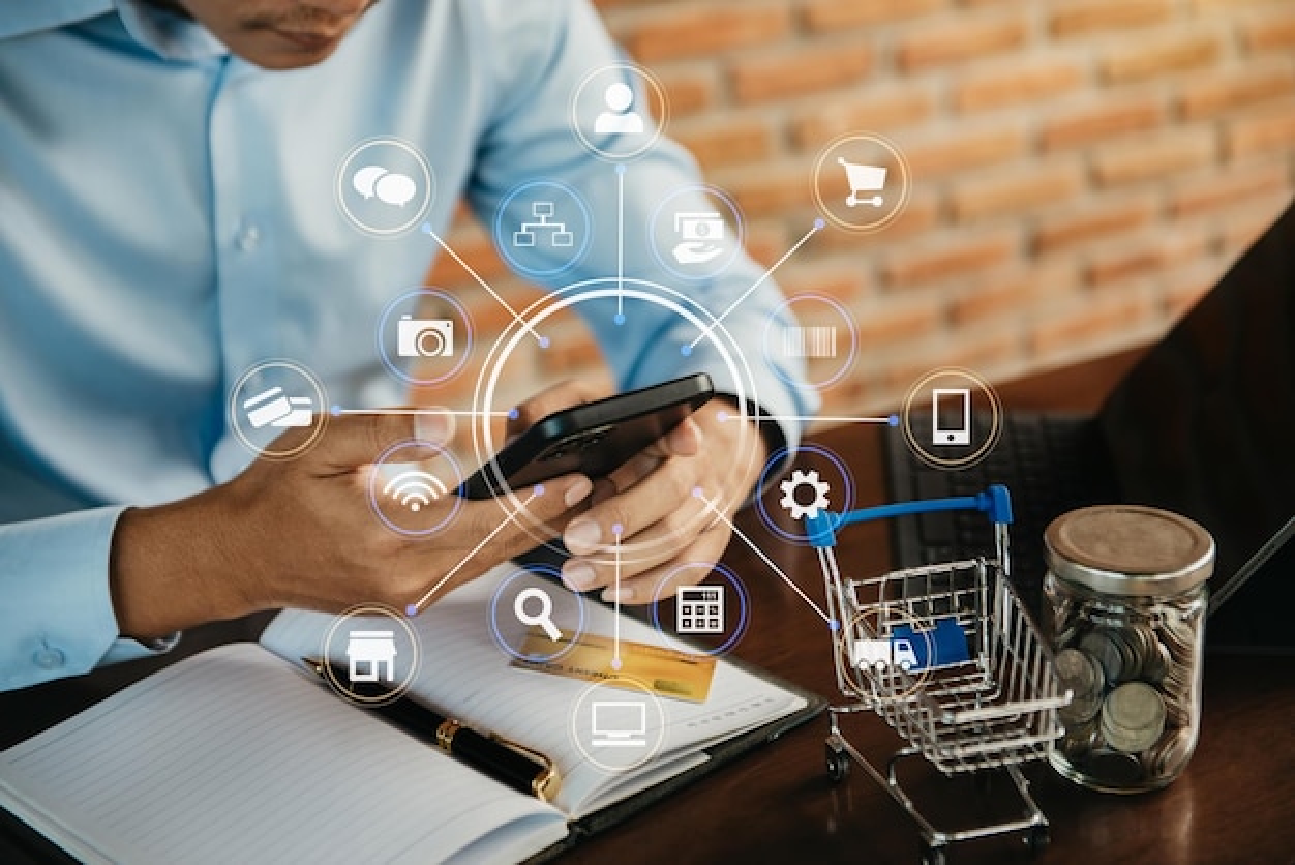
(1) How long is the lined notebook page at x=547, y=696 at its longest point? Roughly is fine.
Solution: Approx. 0.23m.
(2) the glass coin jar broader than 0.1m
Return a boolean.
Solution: False
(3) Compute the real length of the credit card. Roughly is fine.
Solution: Approx. 0.08m.
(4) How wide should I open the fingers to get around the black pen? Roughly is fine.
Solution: Approx. 0.01m.
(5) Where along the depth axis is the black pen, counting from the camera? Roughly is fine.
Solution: Approx. 0.91m.
